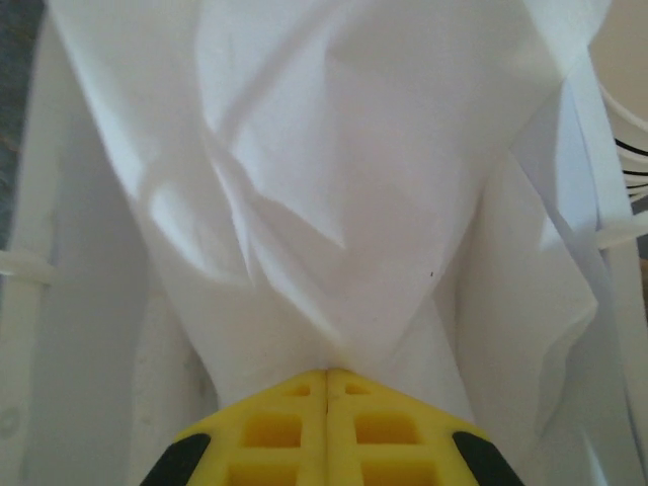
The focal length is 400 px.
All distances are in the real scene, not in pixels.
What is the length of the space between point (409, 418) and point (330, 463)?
0.02 meters

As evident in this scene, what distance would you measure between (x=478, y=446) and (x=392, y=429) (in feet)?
0.06

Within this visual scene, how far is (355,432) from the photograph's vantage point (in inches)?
2.54

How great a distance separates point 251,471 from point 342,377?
3.0 centimetres

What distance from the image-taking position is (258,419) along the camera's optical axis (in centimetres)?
7.0

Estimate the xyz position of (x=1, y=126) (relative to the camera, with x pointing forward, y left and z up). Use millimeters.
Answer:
(399, 332, 115)

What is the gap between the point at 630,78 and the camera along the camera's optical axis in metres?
0.15

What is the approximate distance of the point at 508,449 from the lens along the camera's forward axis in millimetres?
98

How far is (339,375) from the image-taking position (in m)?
0.09

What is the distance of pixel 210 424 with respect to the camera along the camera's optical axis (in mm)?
66

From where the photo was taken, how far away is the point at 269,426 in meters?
0.07

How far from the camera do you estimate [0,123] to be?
399 millimetres

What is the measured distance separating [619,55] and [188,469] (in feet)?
0.66

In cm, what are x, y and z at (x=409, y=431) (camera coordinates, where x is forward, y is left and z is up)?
(7.0, -1.4, -3.4)

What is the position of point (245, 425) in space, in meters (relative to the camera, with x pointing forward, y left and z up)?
(0.067, 0.014, -0.032)

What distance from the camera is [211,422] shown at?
6.7 centimetres
